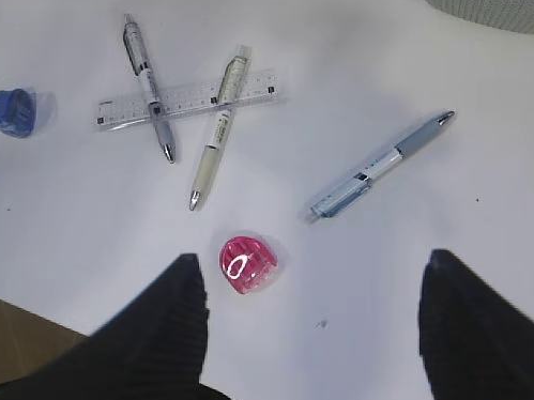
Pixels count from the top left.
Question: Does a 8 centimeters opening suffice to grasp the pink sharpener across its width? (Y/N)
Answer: Y

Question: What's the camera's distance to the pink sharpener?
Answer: 40.2 centimeters

